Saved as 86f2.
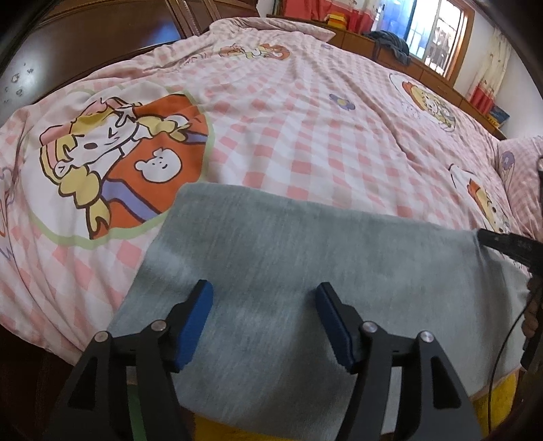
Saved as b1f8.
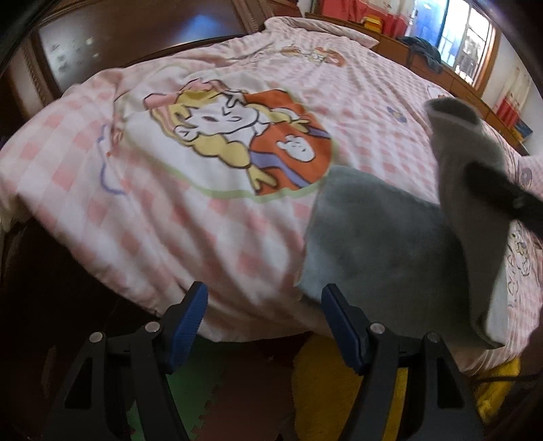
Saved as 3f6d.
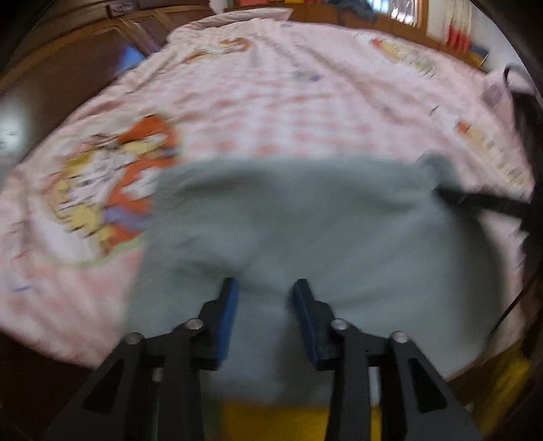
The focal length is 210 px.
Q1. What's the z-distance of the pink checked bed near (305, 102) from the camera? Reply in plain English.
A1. 245 millimeters from the camera.

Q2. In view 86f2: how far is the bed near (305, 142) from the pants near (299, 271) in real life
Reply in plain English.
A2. About 150 millimeters.

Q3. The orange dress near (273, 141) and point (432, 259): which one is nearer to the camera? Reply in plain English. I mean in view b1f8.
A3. Point (432, 259) is the nearer one.

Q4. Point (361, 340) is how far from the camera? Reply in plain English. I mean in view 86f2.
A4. I'd say 68 millimeters.

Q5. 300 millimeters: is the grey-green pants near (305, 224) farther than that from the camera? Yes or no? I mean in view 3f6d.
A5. No

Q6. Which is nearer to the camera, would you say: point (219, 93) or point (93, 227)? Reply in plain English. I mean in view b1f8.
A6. Point (93, 227) is in front.

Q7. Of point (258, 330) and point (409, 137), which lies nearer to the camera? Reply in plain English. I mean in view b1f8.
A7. Point (258, 330).

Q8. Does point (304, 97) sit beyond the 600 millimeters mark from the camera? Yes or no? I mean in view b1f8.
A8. No

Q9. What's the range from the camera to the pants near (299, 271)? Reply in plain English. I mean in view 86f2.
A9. About 118 millimeters from the camera.

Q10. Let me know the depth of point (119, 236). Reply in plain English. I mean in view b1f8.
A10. I'd estimate 128 millimeters.

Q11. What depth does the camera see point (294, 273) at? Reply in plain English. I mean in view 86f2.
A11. That's 118 millimeters.

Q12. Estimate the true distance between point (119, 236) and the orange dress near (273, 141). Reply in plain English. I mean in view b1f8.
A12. 178 millimeters or so.

